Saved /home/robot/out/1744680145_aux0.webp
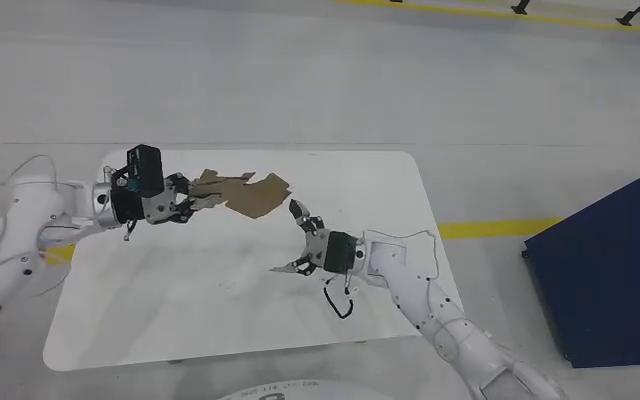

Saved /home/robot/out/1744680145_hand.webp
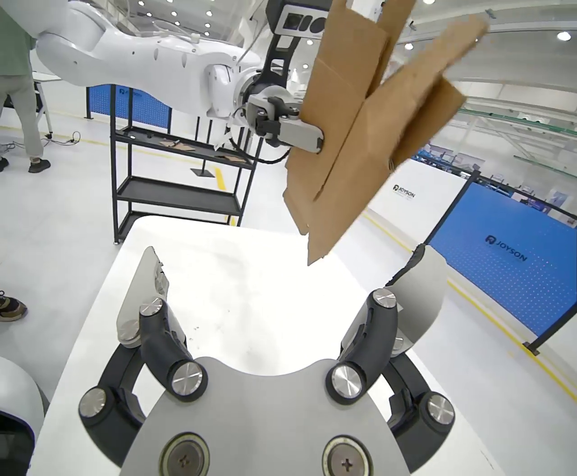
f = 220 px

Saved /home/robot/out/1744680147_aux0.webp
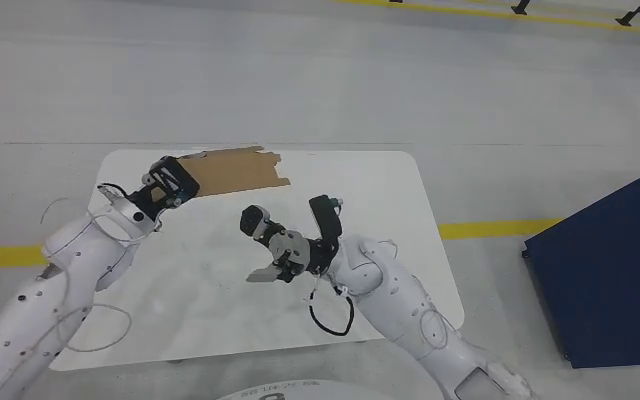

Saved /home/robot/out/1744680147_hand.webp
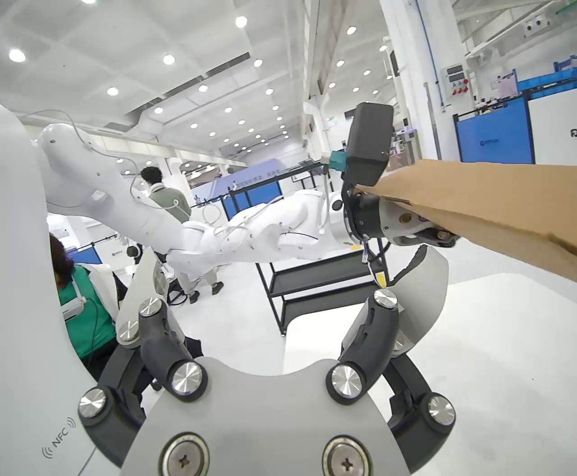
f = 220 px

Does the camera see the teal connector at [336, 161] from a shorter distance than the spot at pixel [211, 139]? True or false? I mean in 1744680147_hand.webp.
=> True
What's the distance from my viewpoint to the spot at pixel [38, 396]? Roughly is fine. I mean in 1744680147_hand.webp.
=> Approximately 0.19 meters.
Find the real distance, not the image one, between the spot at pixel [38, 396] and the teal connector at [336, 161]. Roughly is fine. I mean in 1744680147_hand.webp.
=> It comes to 0.34 meters.
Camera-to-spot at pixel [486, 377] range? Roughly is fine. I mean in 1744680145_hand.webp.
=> About 1.28 meters.
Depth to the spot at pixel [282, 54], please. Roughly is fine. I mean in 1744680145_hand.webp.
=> Around 0.23 meters.
